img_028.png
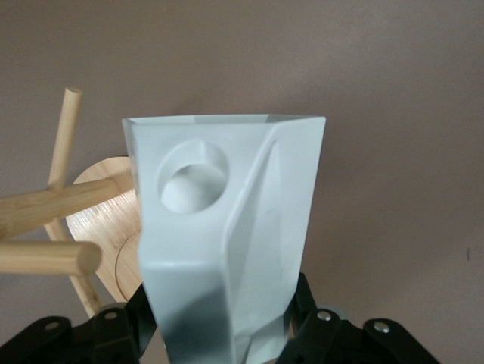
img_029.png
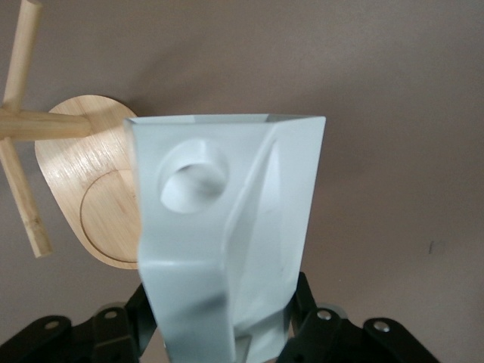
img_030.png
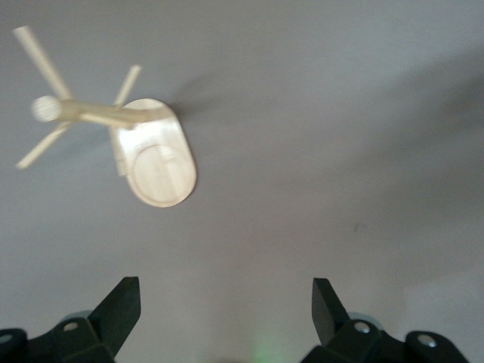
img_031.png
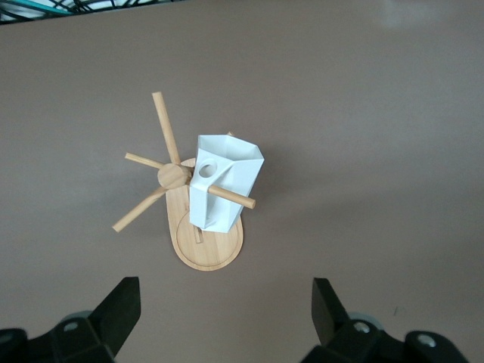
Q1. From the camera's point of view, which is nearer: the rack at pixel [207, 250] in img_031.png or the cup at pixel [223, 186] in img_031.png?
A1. cup

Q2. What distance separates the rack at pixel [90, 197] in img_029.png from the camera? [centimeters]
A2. 35.1

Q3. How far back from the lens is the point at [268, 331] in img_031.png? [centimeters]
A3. 59.3

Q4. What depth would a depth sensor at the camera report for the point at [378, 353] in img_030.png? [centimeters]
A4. 9.7

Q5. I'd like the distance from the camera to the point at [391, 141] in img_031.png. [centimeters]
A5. 59.5

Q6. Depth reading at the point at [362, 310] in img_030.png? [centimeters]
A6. 67.0

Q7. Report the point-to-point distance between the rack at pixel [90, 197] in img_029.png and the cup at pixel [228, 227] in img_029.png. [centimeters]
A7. 31.9

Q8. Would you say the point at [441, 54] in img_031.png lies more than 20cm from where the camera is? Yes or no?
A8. yes

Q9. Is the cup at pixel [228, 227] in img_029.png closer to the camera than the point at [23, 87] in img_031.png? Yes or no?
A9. yes

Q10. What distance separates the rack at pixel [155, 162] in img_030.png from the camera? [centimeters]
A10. 58.8

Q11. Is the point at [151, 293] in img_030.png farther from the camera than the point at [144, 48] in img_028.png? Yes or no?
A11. yes

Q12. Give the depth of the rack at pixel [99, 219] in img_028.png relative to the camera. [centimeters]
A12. 34.2

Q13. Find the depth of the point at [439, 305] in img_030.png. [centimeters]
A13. 66.9

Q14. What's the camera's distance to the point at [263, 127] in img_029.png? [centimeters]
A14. 9.9

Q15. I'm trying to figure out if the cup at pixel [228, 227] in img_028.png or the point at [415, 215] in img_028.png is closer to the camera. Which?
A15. cup at pixel [228, 227] in img_028.png

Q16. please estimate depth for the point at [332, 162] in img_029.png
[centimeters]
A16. 38.8

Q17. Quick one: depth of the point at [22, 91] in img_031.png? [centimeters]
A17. 54.0

